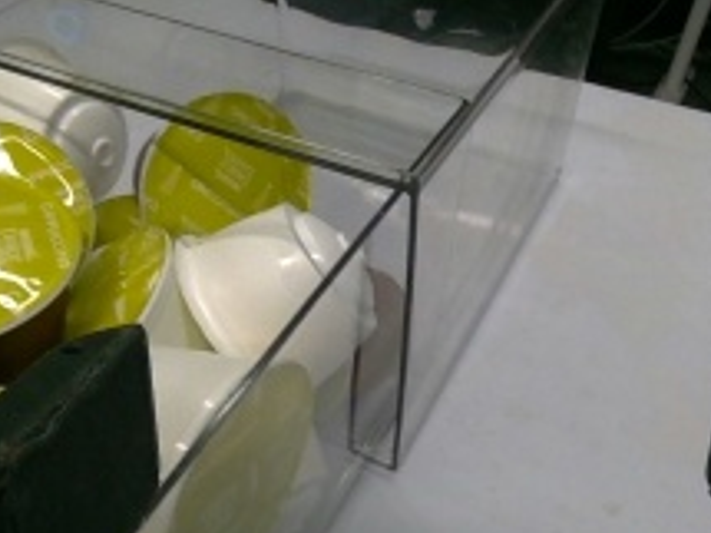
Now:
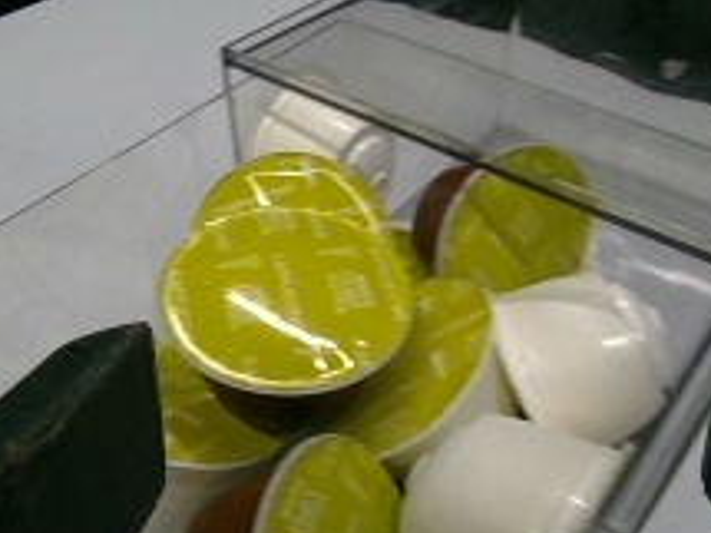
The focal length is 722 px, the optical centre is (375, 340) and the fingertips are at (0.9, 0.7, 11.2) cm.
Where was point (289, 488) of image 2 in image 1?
out of view
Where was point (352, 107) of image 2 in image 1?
[45, 74]
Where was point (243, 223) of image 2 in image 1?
out of view
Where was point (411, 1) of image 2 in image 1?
out of view
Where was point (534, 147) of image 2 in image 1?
[228, 94]
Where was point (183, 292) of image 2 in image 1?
out of view
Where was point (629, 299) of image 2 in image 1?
[314, 226]
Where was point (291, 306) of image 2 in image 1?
out of view
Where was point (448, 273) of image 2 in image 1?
[149, 223]
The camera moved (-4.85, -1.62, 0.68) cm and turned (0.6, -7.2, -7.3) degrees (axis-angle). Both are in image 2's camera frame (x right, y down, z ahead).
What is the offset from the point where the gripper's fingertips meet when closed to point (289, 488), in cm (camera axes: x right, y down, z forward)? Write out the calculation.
Match in image 1: out of view, so can't triangulate
Estimated depth: about 12.3 cm
Right of the camera = (x - centre x) * depth / focal length = (289 - 375) * 12.3 / 722 = -1.5 cm
Down from the camera = (y - centre y) * depth / focal length = (488 - 340) * 12.3 / 722 = 2.5 cm
From the fingertips = (right, down, depth) - fingertips = (-1.5, 2.5, 12.3) - (0.9, 0.7, 11.2) = (-2.4, 1.8, 1.1) cm
Is that point where the fingertips would close? no
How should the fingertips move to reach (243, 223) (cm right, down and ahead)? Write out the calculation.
Match in image 1: out of view, so can't triangulate
Estimated depth: about 16.2 cm
Right of the camera = (x - centre x) * depth / focal length = (243 - 375) * 16.2 / 722 = -3.0 cm
Down from the camera = (y - centre y) * depth / focal length = (223 - 340) * 16.2 / 722 = -2.6 cm
From the fingertips = (right, down, depth) - fingertips = (-3.0, -2.6, 16.2) - (0.9, 0.7, 11.2) = (-3.9, -3.3, 5.0) cm
Is that point where the fingertips would close? no
